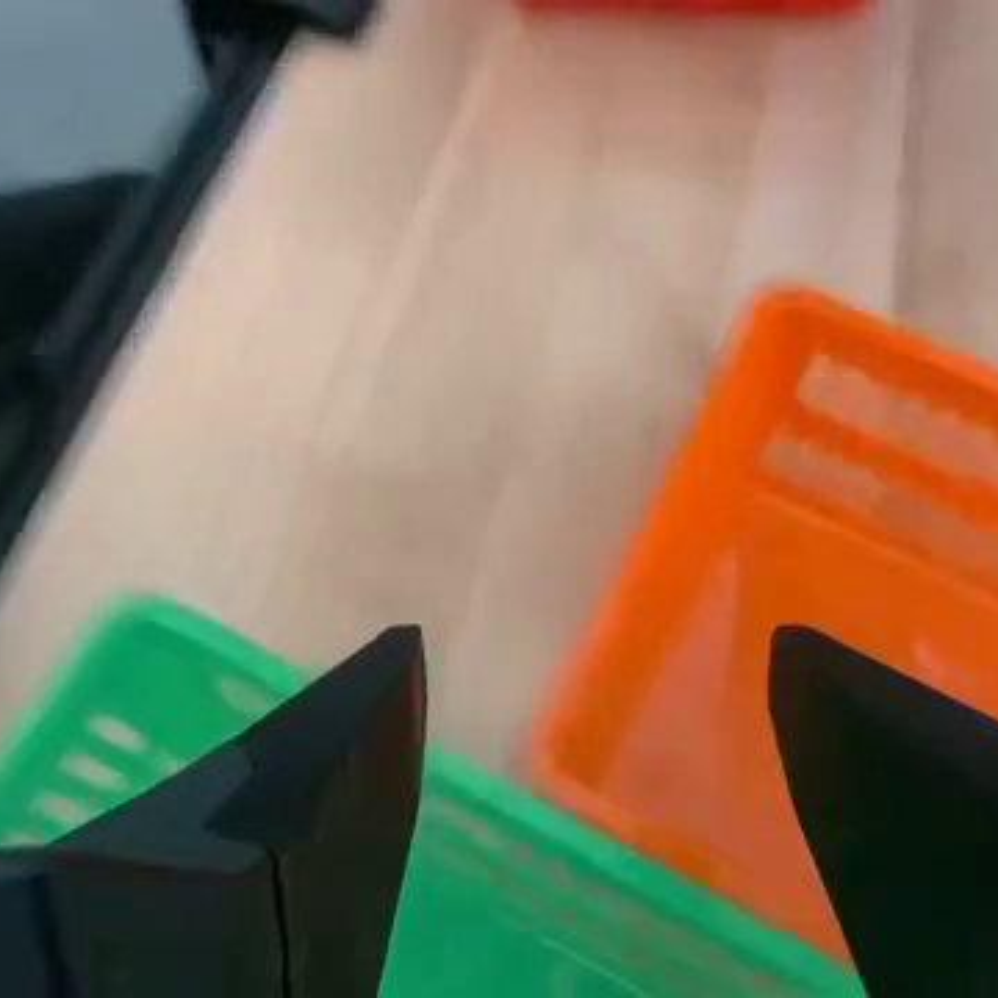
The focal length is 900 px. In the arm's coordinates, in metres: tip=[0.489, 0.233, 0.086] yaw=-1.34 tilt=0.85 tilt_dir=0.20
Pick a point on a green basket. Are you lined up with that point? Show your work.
Green basket: at (541, 913)
Going straight down, the gripper lands at: (561, 798)
Gap right in the image: about -0.004 m
Gap up in the image: about -0.023 m
Image right, in the arm's axes = (cos(yaw), sin(yaw)) = (cos(-1.34), sin(-1.34)) = (0.229, -0.973)
Image up, in the arm's axes = (-sin(yaw), cos(yaw)) = (0.973, 0.229)
Move = gap right * image right + gap up * image up = -0.004 * (0.229, -0.973) + (-0.023) * (0.973, 0.229) = (-0.023, -0.001) m
Goal = tip + move = (0.489, 0.233) + (-0.023, -0.001) = (0.466, 0.232) m
Length of the move = sqrt((-0.023)^2 + (-0.001)^2) = 0.023 m
Lined up (within 0.02 m)? 0.023 >= 0.02, so no
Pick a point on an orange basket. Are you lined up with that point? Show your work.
Orange basket: at (905, 508)
Going straight down, the gripper lands at: (561, 798)
Gap right in the image: about 0.085 m
Gap up in the image: about 0.070 m
Image right, in the arm's axes = (cos(yaw), sin(yaw)) = (cos(-1.34), sin(-1.34)) = (0.229, -0.973)
Image up, in the arm's axes = (-sin(yaw), cos(yaw)) = (0.973, 0.229)
Move = gap right * image right + gap up * image up = 0.085 * (0.229, -0.973) + 0.070 * (0.973, 0.229) = (0.088, -0.067) m
Goal = tip + move = (0.489, 0.233) + (0.088, -0.067) = (0.577, 0.166) m
Length of the move = sqrt(0.088^2 + (-0.067)^2) = 0.111 m
Lined up (within 0.02 m)? 0.111 >= 0.02, so no
